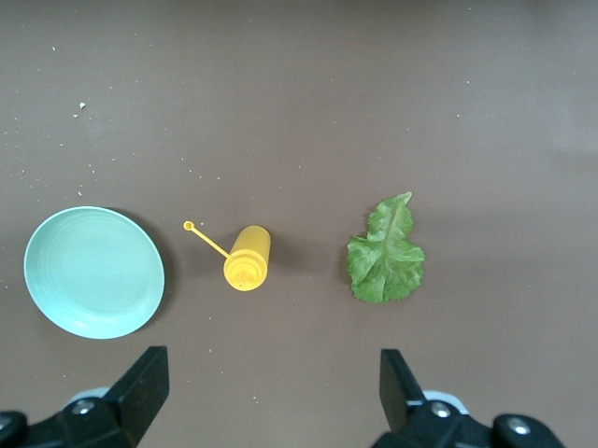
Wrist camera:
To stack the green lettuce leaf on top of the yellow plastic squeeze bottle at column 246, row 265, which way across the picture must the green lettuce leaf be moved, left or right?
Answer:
left
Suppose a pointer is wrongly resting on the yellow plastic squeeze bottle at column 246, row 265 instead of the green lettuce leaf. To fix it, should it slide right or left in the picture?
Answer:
right
